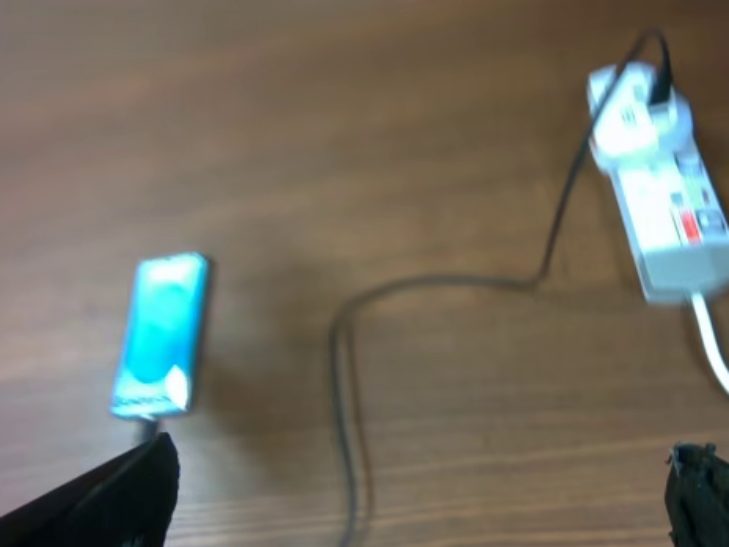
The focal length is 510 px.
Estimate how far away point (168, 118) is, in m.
0.570
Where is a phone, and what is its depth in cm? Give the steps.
Position in the image: (154, 378)
Opposite edges: (149, 417), (173, 256)
Size in the image = sqrt((173 - 149)^2 + (417 - 256)^2) = 163 px
Physical size ≈ 14.7 cm
Depth = focal length * physical size / size in the image = 510 * 14.7 / 163 = 46.0 cm
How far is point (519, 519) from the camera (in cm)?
32.8
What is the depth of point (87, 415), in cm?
42.8
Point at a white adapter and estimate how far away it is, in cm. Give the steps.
Position in the image: (643, 146)
Opposite edges: (617, 196), (703, 168)
Size in the image = sqrt((703 - 617)^2 + (196 - 168)^2) = 90 px
Physical size ≈ 6.7 cm
Depth = focal length * physical size / size in the image = 510 * 6.7 / 90 = 38.0 cm
